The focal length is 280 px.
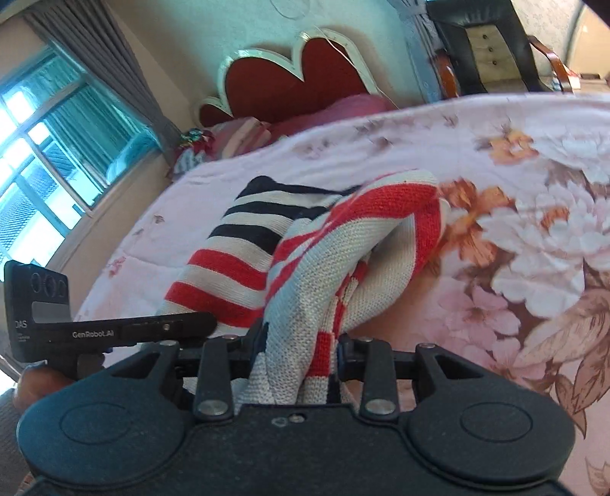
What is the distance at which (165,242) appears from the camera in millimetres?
540

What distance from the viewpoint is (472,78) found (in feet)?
3.10

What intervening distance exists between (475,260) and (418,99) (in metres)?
1.54

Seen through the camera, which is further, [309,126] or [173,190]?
[309,126]

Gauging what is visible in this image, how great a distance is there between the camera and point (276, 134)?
1615 mm

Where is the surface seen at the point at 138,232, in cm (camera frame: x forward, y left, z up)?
(64.5, 40.9, 7.4)

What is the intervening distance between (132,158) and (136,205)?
0.55 metres

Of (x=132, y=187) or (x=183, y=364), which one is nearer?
(x=183, y=364)

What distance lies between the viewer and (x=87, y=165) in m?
2.64

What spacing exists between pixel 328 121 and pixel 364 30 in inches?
22.83

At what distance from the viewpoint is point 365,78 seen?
4.322ft

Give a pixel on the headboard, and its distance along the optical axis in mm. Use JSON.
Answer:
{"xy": [289, 72], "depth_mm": 1447}

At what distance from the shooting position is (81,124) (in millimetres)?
2375

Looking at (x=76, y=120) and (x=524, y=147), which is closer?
(x=524, y=147)

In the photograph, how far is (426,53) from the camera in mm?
980

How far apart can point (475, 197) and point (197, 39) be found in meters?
2.17

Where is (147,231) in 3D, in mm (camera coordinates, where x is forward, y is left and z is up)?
(619, 365, 74)

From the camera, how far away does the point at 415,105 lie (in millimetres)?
1347
